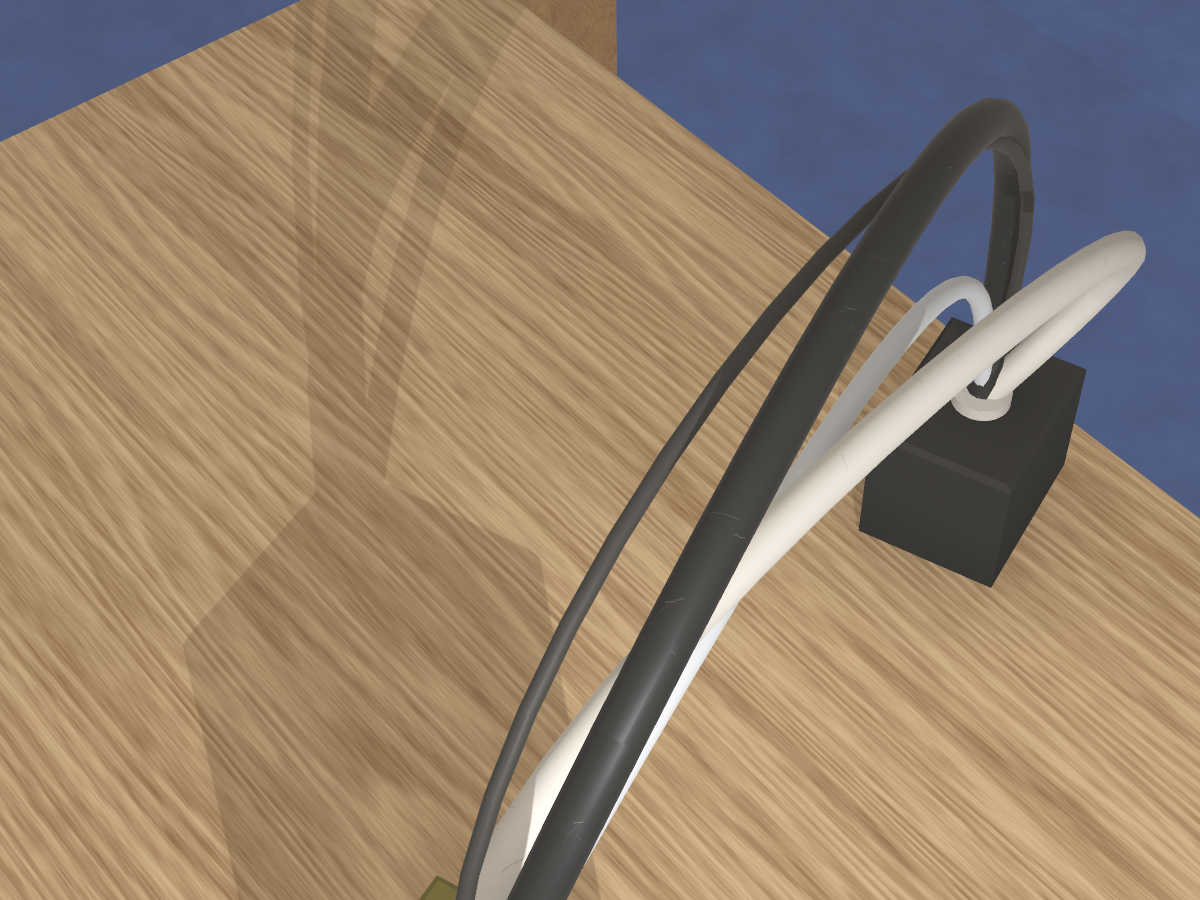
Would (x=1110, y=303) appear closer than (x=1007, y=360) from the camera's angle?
No

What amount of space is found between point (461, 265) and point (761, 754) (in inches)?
10.96

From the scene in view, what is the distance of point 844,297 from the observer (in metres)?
0.464

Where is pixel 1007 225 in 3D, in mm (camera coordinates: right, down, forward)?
(137, -76, 703)

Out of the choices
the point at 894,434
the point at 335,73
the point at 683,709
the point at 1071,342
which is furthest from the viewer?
the point at 1071,342

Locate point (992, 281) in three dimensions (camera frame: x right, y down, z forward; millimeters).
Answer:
(138, -59, 732)

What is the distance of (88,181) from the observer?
948 mm

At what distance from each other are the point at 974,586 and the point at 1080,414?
3.239ft

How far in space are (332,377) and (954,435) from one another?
0.263m

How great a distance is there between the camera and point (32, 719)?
754mm

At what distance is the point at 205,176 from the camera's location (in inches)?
37.38

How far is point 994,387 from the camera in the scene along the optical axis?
2.505 feet

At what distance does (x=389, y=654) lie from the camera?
2.532 feet

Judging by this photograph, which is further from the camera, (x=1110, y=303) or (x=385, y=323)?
(x=1110, y=303)

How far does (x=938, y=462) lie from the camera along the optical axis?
75.5 centimetres

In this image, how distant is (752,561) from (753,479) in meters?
0.078

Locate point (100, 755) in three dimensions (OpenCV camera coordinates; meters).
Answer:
(-0.178, 0.109, 0.744)

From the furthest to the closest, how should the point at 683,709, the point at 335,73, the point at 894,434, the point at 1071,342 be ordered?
the point at 1071,342, the point at 335,73, the point at 683,709, the point at 894,434

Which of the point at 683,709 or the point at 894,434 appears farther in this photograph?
the point at 683,709

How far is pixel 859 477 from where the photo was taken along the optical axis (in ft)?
1.749

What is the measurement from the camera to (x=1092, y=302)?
72.6cm

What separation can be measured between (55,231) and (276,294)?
11.0 cm

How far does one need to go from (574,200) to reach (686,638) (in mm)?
530
